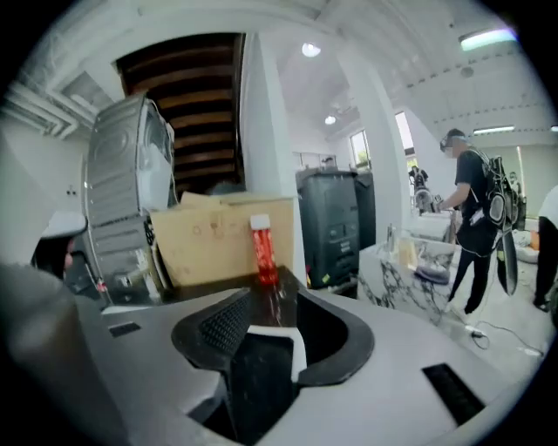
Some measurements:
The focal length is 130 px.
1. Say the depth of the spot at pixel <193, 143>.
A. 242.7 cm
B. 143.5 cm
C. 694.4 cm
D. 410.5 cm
B. 143.5 cm
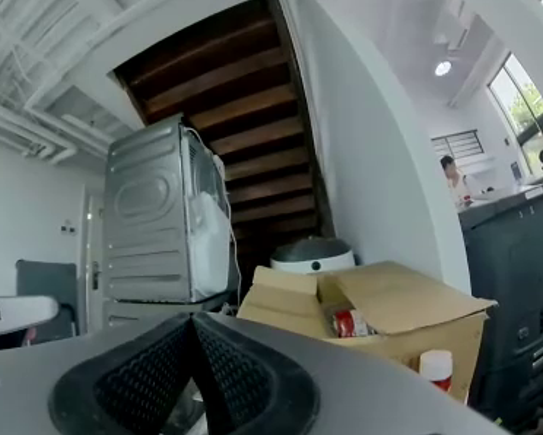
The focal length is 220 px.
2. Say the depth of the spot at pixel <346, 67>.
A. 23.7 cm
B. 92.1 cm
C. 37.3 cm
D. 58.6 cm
B. 92.1 cm
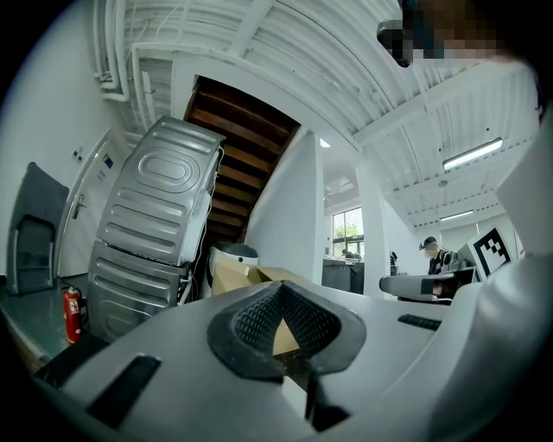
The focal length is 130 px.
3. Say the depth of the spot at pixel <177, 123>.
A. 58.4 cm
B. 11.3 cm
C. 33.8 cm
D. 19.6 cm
A. 58.4 cm
